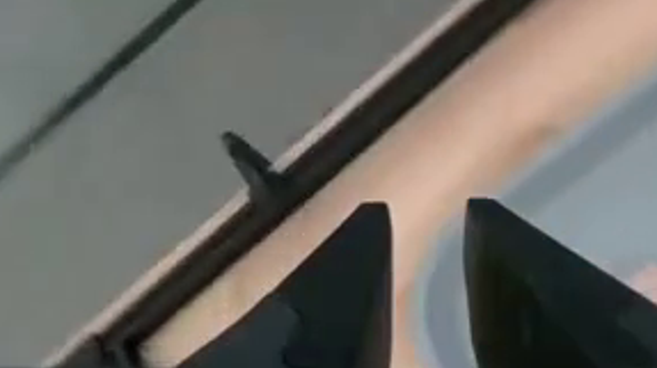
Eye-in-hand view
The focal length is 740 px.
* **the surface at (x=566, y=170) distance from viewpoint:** 42.9cm
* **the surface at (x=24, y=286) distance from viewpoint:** 196.2cm
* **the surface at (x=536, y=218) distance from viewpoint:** 43.6cm
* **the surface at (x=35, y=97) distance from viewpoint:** 227.5cm
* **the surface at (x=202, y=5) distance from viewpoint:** 205.1cm
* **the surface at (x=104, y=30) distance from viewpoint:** 224.0cm
